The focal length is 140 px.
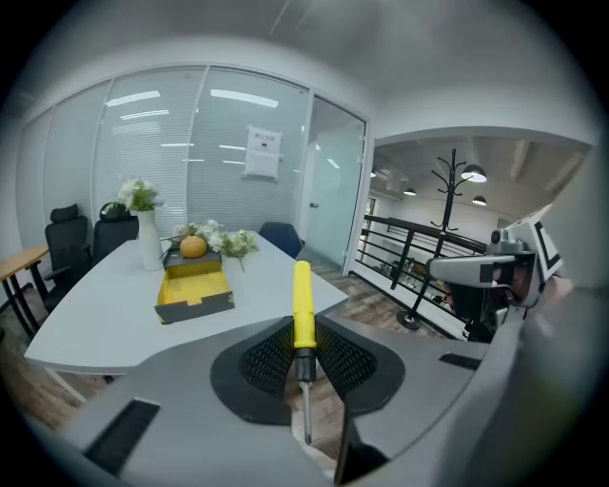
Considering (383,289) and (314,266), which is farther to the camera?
(314,266)

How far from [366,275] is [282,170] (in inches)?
74.43

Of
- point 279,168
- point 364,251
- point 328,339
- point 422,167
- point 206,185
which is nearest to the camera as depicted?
point 328,339

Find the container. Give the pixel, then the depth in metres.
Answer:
[193,294], 0.353 metres

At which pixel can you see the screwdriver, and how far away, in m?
(303, 306), 0.116 m

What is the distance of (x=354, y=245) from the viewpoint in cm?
213.2

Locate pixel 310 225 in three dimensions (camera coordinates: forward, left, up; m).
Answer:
(2.653, -0.111, 0.358)

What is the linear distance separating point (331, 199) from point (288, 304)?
210.7cm

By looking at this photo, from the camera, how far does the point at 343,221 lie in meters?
2.163

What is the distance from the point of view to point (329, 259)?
247.9 centimetres

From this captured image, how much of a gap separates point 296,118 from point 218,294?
5.727ft

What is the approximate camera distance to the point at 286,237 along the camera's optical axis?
1289 mm

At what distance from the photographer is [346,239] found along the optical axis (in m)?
2.169

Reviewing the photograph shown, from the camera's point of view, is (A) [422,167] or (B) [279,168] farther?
(A) [422,167]

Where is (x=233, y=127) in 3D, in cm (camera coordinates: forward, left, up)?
(102.3, 65.4, 108.1)

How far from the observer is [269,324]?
87 mm

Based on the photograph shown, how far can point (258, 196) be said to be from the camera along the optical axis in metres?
1.351

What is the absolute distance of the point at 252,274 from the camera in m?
0.527

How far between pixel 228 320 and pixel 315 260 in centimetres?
245.9
